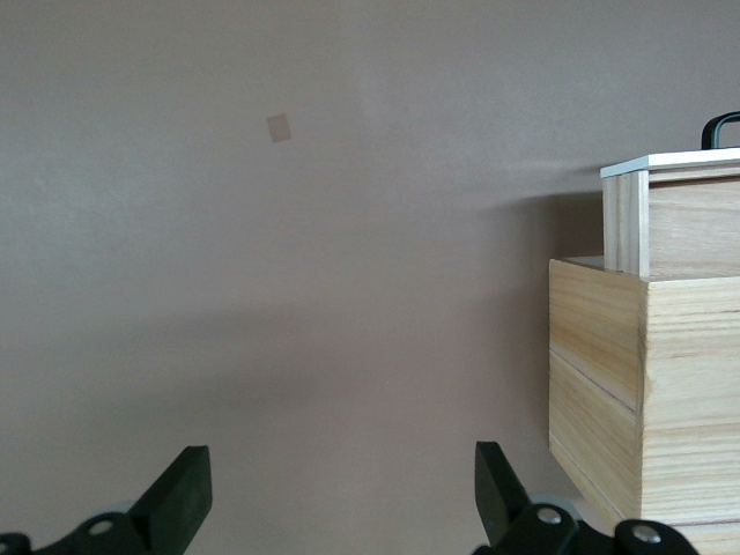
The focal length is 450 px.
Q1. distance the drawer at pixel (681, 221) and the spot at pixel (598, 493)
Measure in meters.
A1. Approximately 0.275 m

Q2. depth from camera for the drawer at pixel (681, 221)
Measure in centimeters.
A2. Approximately 42.5 cm

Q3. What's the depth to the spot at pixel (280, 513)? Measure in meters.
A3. Approximately 0.608 m

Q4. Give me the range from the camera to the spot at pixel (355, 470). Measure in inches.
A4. Approximately 23.6 in

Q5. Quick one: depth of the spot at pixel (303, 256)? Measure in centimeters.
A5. Approximately 55.6 cm

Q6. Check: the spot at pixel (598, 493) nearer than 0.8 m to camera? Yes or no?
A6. Yes

